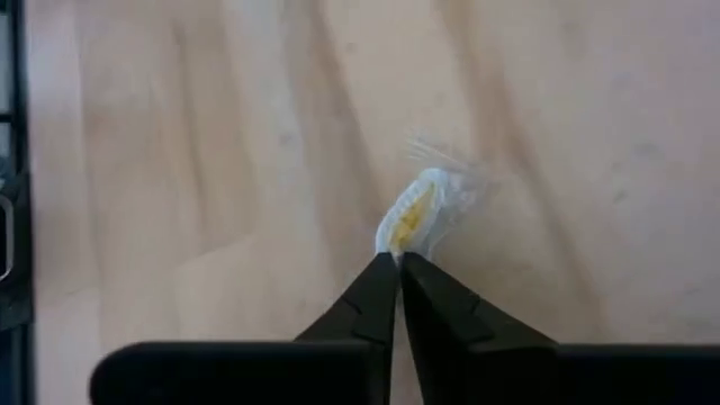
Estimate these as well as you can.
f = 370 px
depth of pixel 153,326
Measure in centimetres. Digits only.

14.9

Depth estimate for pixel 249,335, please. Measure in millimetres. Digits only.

131

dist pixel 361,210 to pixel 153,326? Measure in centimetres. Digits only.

10.2

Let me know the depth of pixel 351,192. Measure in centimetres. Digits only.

12.4

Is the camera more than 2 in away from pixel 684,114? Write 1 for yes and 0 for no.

1

